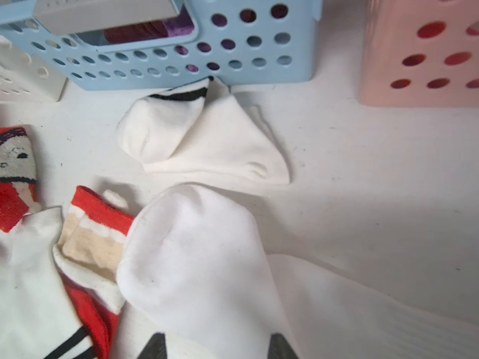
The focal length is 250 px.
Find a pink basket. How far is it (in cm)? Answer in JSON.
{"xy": [467, 42], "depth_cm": 9.4}
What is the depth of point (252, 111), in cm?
16.3
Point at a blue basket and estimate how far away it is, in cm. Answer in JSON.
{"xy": [261, 47], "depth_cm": 13.6}
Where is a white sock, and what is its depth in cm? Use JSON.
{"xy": [193, 273], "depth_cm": 14.5}
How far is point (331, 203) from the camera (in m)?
0.142
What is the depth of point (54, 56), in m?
0.180
